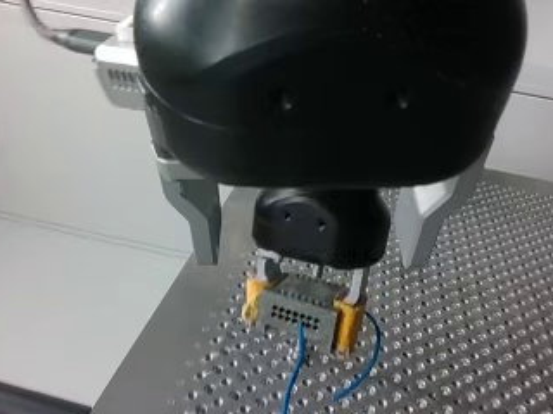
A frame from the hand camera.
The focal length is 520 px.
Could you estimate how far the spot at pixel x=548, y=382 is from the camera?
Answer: Around 45.1 centimetres.
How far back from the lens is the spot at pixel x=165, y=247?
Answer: The camera is 165.4 centimetres from the spot at pixel x=165, y=247.
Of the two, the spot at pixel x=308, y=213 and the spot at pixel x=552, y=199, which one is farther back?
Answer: It's the spot at pixel x=552, y=199.
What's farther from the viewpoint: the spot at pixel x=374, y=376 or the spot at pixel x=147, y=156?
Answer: The spot at pixel x=147, y=156 is further away.
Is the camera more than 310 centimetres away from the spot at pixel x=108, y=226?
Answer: Nope.
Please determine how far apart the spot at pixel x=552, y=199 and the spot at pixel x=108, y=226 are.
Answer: It comes to 128.3 centimetres.
